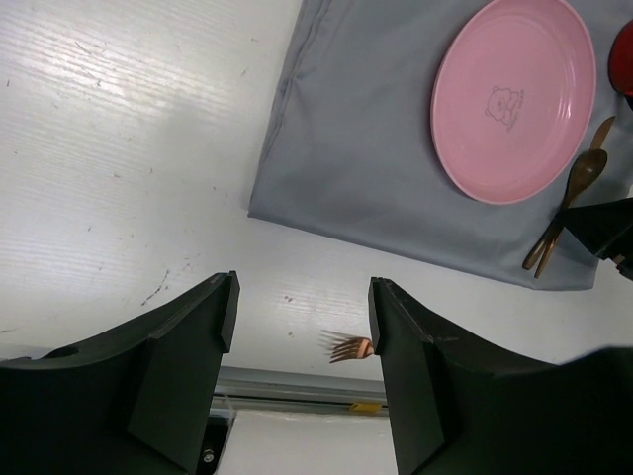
**Question:** left or right of the gripper, the cloth at pixel x=350, y=172? Reply in plain English.
**Answer:** That's right.

**Question:** How far must you still advance to be level with the cloth at pixel x=350, y=172? I need it in cm. Reply in plain English.
**Answer:** Something like 20.1 centimeters.

